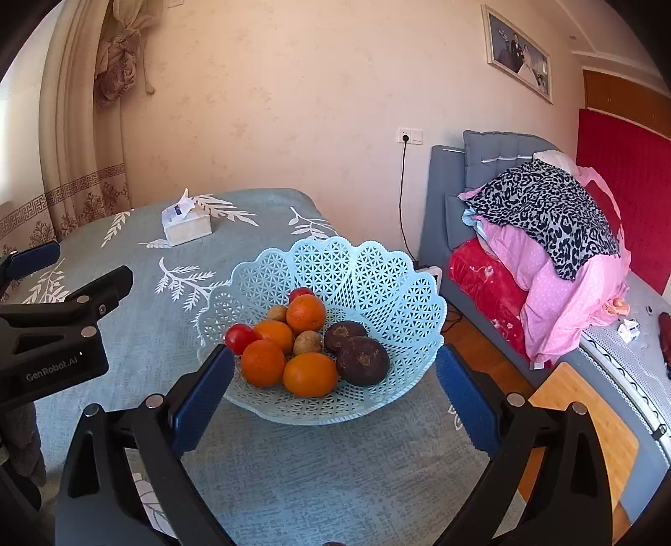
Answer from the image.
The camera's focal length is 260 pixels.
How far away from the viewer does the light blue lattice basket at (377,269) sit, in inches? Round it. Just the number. 11
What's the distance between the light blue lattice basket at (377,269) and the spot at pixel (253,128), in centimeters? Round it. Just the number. 113
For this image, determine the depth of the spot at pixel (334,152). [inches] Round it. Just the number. 49
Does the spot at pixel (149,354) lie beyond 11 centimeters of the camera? Yes
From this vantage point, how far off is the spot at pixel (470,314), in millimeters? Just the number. 1298
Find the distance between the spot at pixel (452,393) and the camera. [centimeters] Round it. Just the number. 9
